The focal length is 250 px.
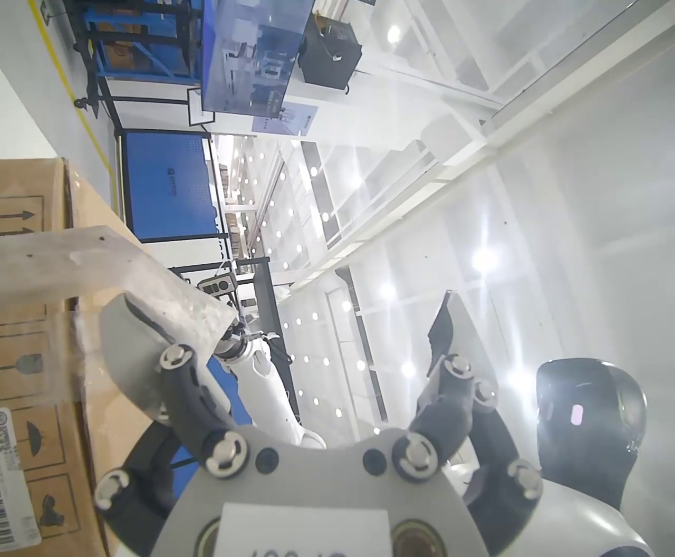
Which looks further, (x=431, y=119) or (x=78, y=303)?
(x=431, y=119)

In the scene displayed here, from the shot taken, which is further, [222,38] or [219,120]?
[219,120]

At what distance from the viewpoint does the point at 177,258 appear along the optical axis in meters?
2.92

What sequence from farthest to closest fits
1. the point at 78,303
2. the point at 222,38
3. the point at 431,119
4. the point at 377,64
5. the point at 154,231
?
the point at 431,119 > the point at 377,64 > the point at 154,231 > the point at 222,38 > the point at 78,303

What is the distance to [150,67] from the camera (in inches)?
92.90

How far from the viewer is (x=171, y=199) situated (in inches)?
117.92

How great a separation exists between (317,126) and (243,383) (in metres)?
4.14

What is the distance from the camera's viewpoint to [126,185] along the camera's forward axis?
2834 millimetres

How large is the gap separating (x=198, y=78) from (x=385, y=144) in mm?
3292

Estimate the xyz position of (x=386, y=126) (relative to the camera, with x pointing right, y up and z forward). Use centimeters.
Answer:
(107.6, 262.7, 414.9)

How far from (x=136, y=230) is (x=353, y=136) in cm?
352.8

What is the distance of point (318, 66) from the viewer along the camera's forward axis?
3050 mm

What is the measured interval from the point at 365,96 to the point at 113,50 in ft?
10.02

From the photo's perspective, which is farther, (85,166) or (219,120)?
(219,120)

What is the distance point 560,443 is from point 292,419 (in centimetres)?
53.4

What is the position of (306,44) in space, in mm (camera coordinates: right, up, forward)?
(-198, 2875, 2894)

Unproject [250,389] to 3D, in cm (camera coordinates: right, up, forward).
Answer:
(-15.5, -22.8, 54.0)

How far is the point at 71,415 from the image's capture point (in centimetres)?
12.6

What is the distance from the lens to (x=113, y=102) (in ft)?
8.42

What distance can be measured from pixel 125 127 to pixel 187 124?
0.73 meters

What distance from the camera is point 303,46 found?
9.643ft

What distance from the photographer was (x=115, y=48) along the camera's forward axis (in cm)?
210.6

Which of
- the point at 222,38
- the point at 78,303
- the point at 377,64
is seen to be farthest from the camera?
the point at 377,64
